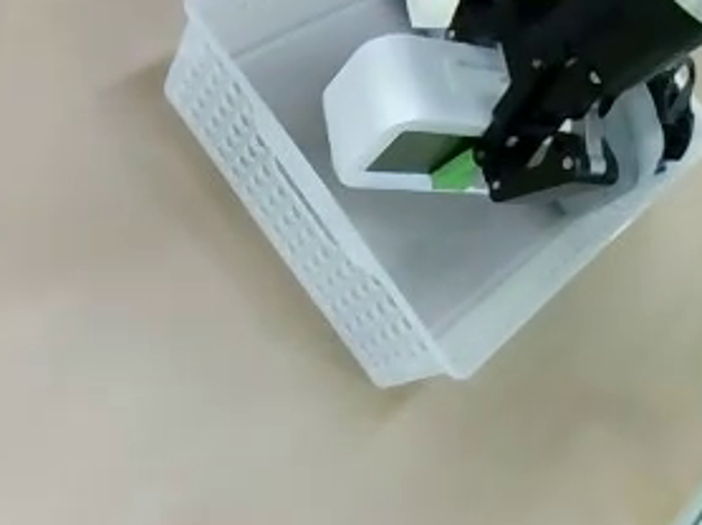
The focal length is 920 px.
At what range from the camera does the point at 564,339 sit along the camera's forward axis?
1.756 feet

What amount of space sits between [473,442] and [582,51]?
222 mm

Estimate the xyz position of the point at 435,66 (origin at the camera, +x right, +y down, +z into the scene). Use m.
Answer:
(0.039, -0.092, 0.422)

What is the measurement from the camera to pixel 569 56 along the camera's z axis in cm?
35.5

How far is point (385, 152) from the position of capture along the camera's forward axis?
42.7 cm

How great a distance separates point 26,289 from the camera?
397mm

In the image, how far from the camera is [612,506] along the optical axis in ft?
1.672

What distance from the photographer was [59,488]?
374mm

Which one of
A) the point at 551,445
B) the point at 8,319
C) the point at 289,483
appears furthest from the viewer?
the point at 551,445

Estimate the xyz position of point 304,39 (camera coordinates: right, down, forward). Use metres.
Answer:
(-0.028, -0.128, 0.517)

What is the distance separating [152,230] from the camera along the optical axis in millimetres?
436

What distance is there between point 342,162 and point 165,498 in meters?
0.177

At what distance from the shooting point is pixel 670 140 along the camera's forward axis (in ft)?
1.668

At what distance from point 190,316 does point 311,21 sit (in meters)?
0.196

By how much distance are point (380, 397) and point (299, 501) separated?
7.1cm

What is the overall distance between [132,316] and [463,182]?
176 millimetres

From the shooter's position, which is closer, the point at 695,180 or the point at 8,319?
the point at 8,319

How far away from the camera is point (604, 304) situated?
562 mm

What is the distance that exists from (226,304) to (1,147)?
0.132 meters

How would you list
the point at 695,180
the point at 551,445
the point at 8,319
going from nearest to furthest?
the point at 8,319 → the point at 551,445 → the point at 695,180

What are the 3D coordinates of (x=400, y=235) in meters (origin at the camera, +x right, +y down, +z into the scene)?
(0.027, -0.015, 0.502)

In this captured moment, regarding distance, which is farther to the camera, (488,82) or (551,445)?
(551,445)
